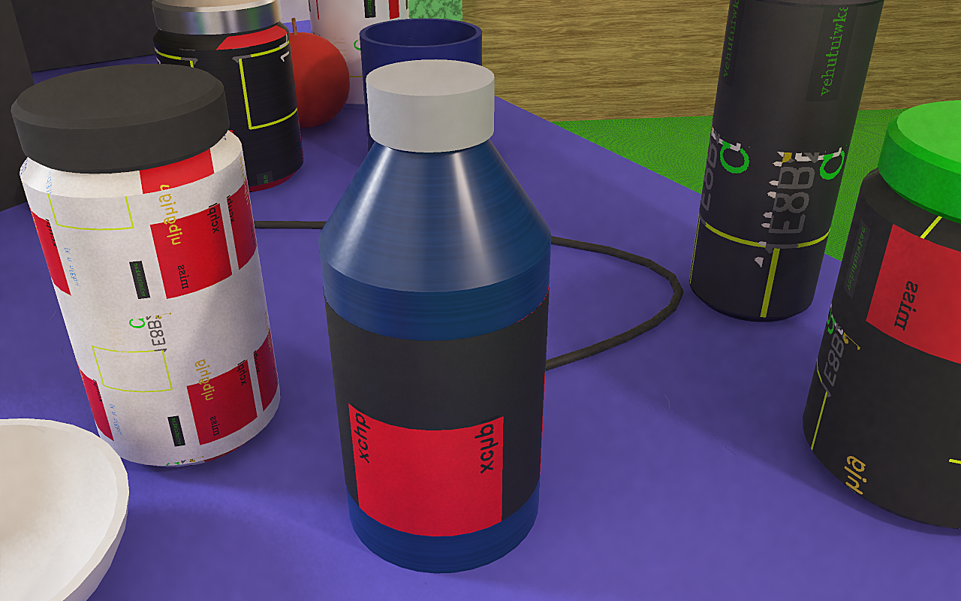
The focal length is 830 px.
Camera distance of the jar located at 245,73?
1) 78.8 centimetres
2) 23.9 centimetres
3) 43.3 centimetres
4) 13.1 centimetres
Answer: 3)
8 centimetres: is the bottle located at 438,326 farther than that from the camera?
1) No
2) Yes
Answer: 2)
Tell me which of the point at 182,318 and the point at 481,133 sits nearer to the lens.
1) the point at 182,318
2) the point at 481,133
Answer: 2)
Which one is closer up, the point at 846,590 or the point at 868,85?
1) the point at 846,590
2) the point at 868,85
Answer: 1)
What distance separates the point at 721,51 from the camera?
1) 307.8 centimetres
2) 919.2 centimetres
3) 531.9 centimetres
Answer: 1)
